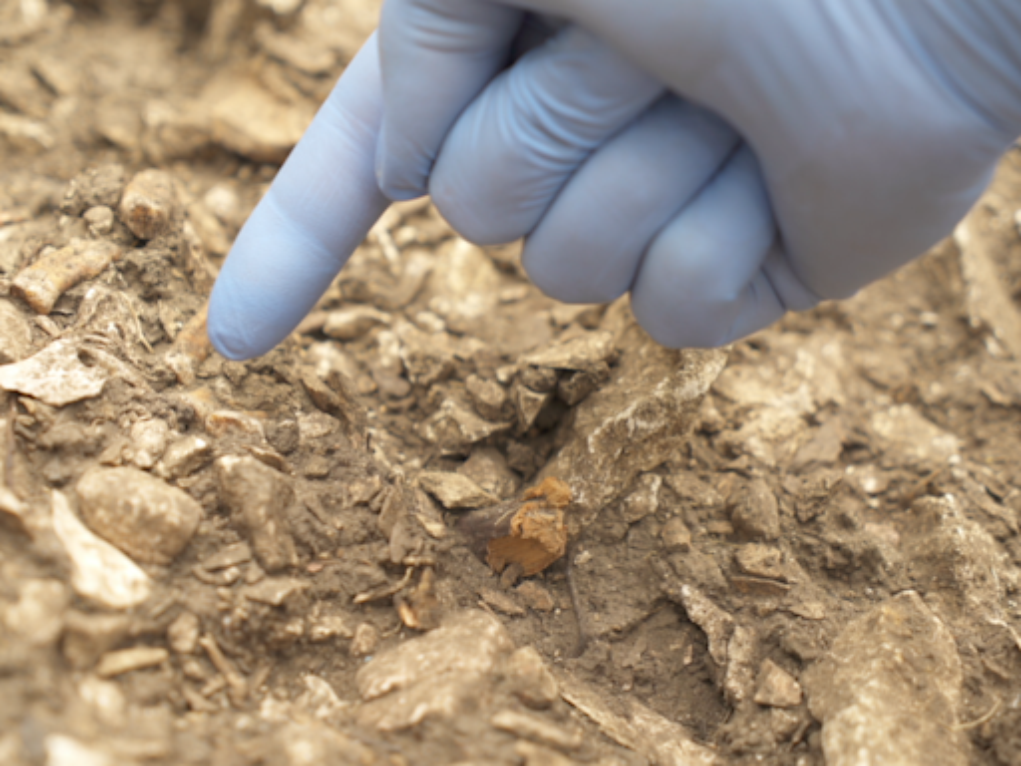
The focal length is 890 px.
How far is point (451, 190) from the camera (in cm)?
16.7
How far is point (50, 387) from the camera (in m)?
0.17
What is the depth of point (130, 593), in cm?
14.5
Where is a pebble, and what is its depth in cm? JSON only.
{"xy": [138, 513], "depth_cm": 15.0}
